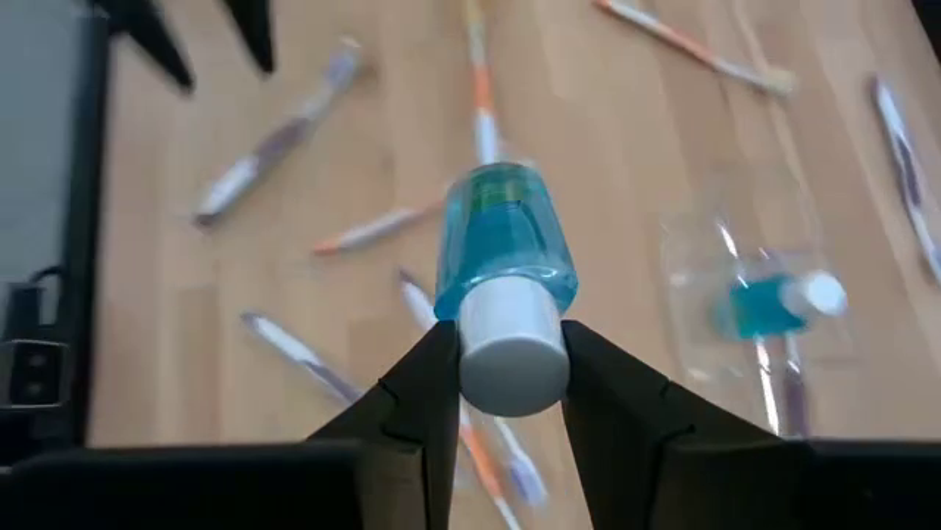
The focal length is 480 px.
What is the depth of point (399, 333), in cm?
34.9
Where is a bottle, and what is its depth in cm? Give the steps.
Location: (507, 280)
Edge pixels: (437, 283), (574, 295)
Apparent span = √((574 − 437)² + (295 − 283)²) = 138 px
Actual span ≈ 3.3 cm
Depth = focal length × actual span ÷ apparent span = 480 × 3.3 ÷ 138 = 11.5 cm
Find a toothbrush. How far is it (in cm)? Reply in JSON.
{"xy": [780, 81], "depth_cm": 40.3}
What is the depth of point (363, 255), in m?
0.364
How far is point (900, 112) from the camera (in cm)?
39.5
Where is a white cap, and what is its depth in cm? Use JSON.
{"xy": [515, 358], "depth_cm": 9.2}
